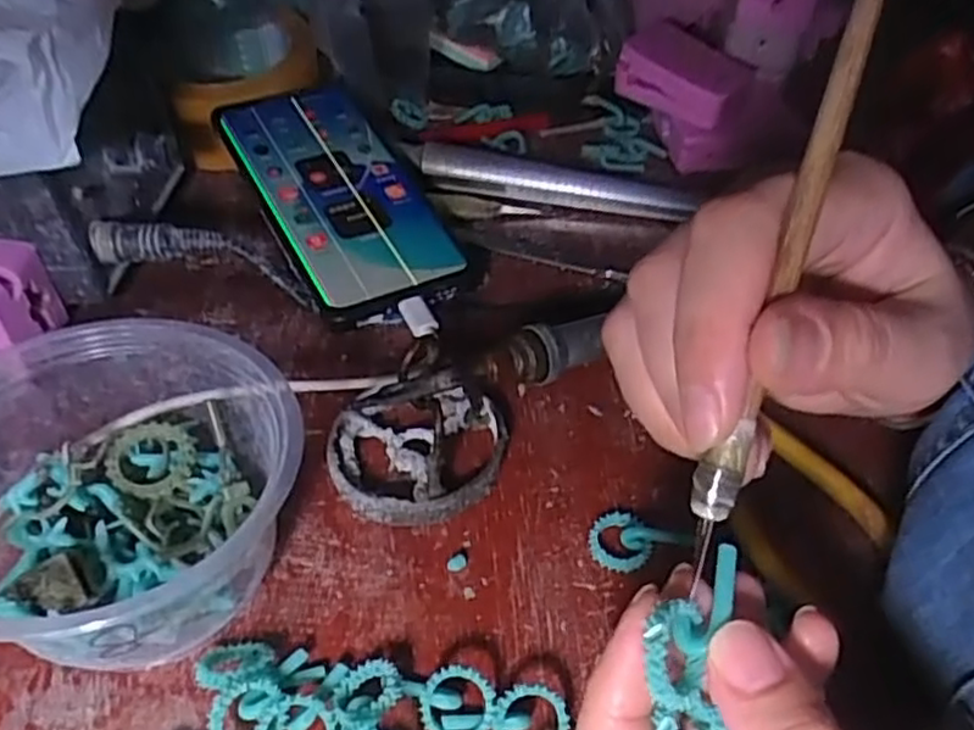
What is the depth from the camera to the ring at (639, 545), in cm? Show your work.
Opposite edges: (603, 513), (689, 547)
Physical size across the view ≈ 3.3 cm
Size in pixels = √((689 − 603)² + (547 − 513)²) = 92 px
Focal length ≈ 790 px
Depth = focal length × physical size / size in pixels = 790 × 3.3 / 92 = 28.3 cm
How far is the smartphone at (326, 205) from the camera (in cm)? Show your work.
Opposite edges: (261, 98), (393, 311)
Physical size across the view ≈ 12.2 cm
Size in pixels = √((393 − 261)² + (311 − 98)²) = 251 px
Depth = focal length × physical size / size in pixels = 790 × 12.2 / 251 = 38.4 cm
